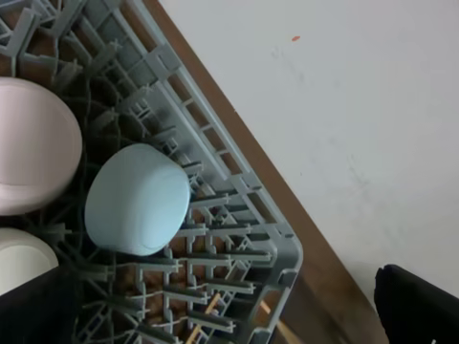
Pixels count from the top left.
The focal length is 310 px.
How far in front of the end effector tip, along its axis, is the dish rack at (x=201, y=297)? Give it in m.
About 0.187 m.

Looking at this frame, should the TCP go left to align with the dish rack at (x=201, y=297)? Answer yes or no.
yes

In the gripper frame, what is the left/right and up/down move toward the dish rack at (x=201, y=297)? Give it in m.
Left 0.028 m and down 0.215 m.

